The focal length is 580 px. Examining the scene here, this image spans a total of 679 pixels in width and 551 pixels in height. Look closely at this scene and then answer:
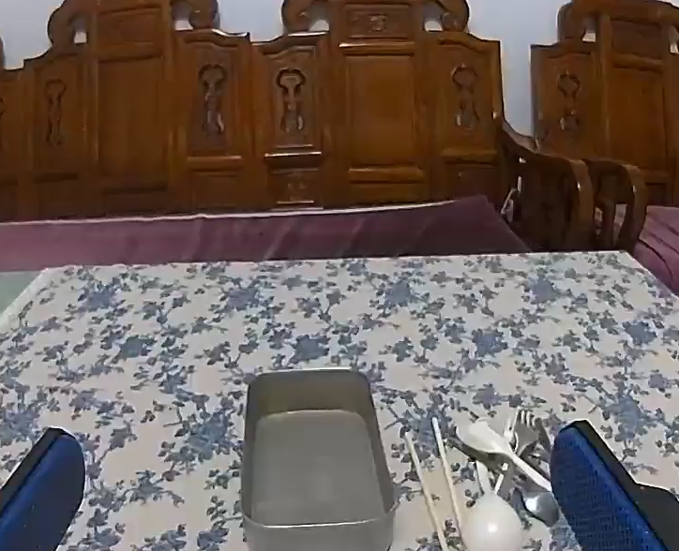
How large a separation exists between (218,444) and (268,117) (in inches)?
45.65

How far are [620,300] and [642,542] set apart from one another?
0.85 metres

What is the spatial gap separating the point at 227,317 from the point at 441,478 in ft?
1.33

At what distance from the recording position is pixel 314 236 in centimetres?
137.1

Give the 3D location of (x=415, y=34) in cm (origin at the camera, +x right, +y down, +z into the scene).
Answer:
(21.9, -67.7, 151.4)

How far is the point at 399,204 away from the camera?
158.1 centimetres

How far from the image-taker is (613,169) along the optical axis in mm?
1119

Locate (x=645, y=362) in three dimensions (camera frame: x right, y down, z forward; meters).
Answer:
(0.401, 0.114, 0.675)

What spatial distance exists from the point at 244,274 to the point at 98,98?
0.95m

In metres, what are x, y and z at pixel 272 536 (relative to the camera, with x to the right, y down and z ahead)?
(-0.049, 0.198, 0.403)

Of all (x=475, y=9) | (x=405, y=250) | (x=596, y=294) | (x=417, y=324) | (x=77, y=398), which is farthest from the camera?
(x=475, y=9)

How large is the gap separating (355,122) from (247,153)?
31.3 centimetres

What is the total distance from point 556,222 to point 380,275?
482 millimetres

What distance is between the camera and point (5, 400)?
60.3 centimetres

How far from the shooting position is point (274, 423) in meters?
0.59

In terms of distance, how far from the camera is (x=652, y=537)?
0.248ft

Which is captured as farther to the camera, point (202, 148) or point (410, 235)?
point (202, 148)

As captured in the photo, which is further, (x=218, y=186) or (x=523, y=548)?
(x=218, y=186)

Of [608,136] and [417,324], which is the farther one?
[608,136]

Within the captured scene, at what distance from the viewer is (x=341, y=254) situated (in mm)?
1265

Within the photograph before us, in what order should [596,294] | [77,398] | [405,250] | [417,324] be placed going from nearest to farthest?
[77,398], [417,324], [596,294], [405,250]

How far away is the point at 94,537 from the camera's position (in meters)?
0.44

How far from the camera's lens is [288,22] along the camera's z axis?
4.927 feet
